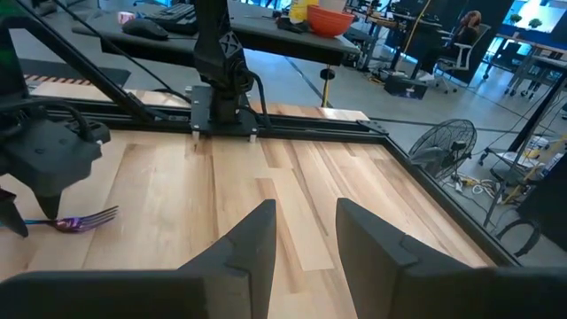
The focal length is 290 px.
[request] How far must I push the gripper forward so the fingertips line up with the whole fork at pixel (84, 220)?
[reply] 19.0 cm
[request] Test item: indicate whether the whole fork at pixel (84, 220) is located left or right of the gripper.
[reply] left
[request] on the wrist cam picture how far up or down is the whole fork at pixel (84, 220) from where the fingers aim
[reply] down: 12.4 cm
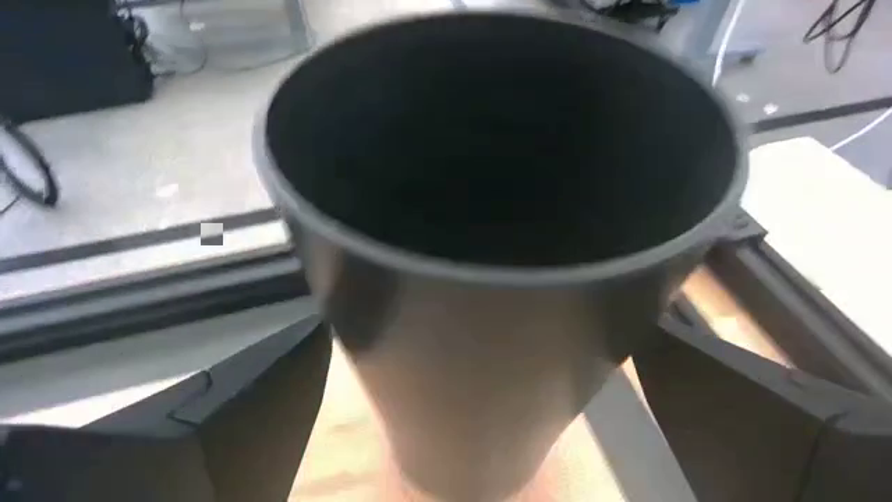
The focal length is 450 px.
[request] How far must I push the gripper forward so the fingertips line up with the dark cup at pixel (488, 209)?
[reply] 3.4 cm
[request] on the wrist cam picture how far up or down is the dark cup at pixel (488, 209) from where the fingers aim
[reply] up: 2.1 cm
